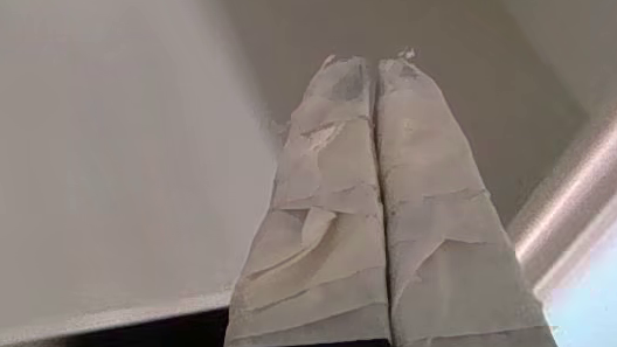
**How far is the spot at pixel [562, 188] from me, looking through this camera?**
0.366 metres

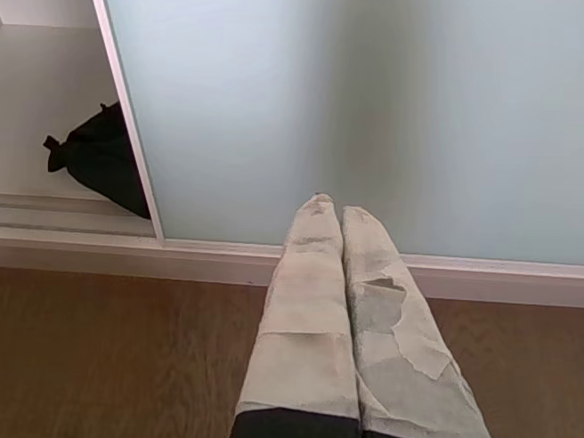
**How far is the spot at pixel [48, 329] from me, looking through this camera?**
0.862 metres

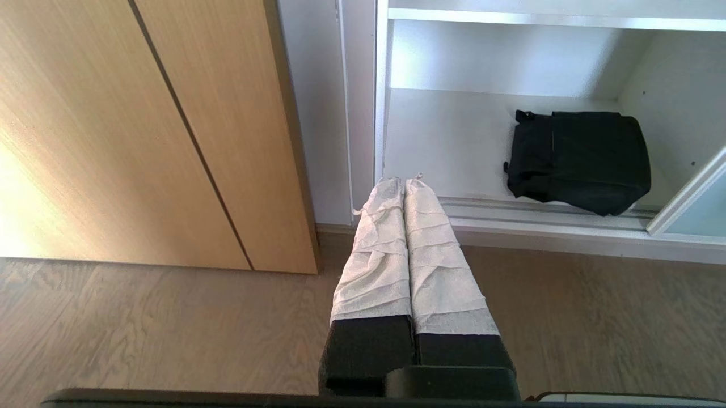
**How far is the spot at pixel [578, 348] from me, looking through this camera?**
0.774 metres

